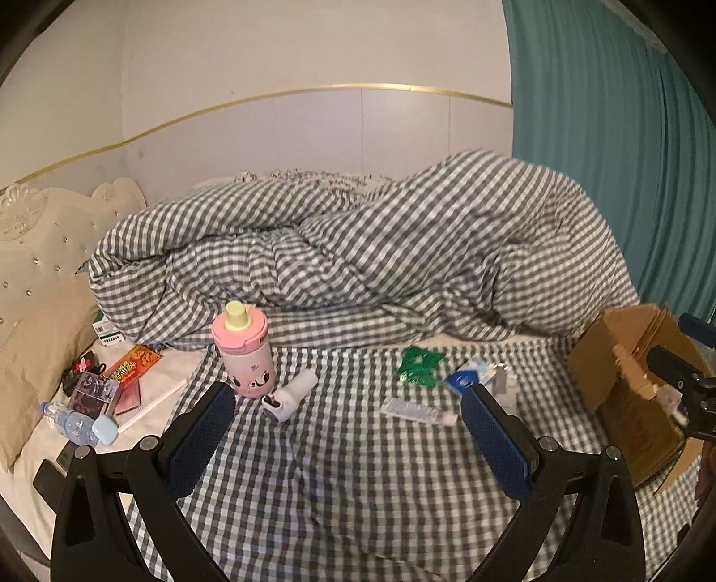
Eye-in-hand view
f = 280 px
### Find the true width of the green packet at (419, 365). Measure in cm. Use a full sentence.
For the green packet at (419, 365), the width is 6.5 cm.

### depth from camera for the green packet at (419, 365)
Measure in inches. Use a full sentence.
The depth of the green packet at (419, 365) is 17.3 in.

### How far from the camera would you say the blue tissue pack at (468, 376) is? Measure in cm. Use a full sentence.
Relative to the camera, the blue tissue pack at (468, 376) sits at a depth of 39.5 cm.

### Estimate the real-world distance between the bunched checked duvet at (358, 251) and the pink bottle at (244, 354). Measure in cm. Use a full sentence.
A straight line from the bunched checked duvet at (358, 251) to the pink bottle at (244, 354) would be 22.2 cm long.

